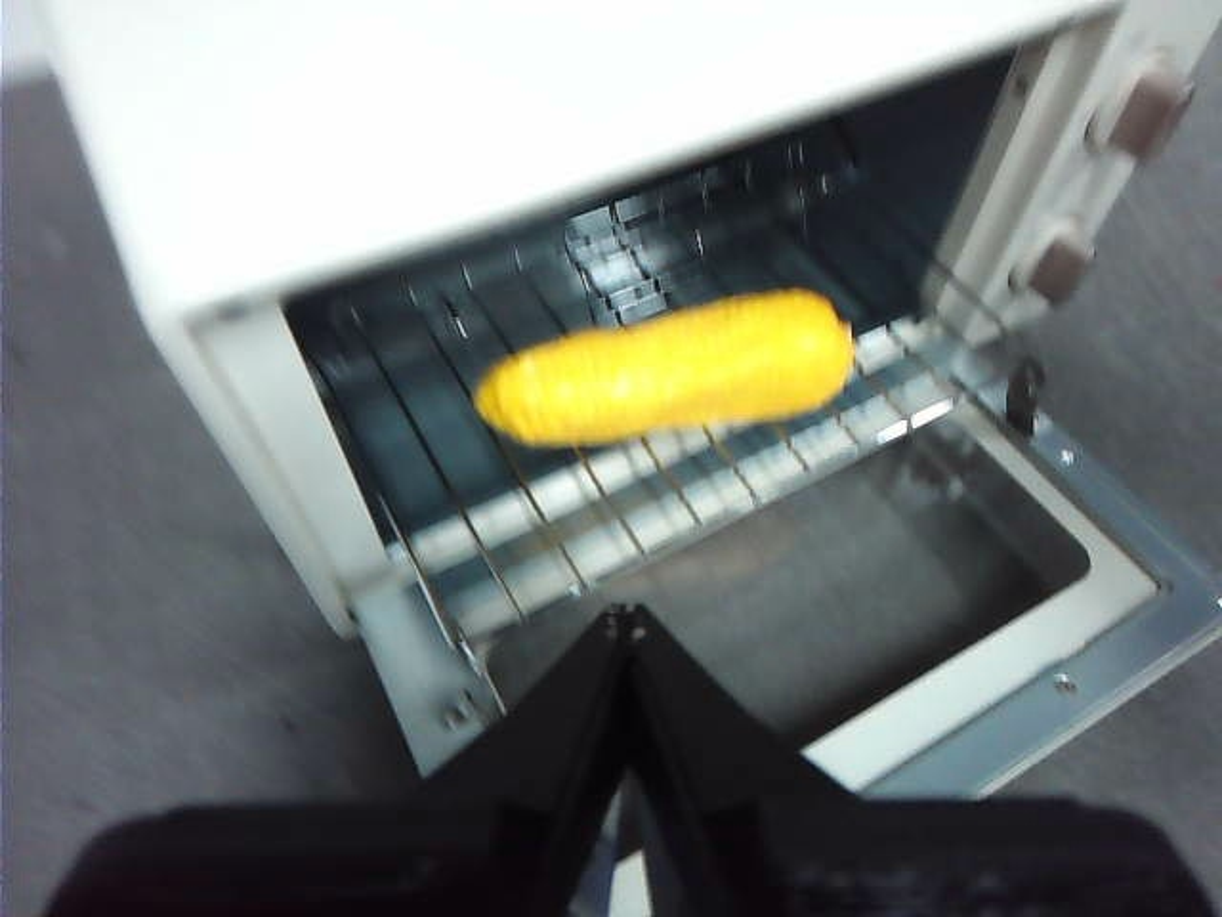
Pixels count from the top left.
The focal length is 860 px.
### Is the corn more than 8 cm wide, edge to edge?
no

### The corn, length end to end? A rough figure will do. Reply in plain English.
Judging from the image, the corn is about 13 cm long.

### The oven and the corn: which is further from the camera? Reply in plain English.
Of the oven and the corn, the one farther from the camera is the corn.

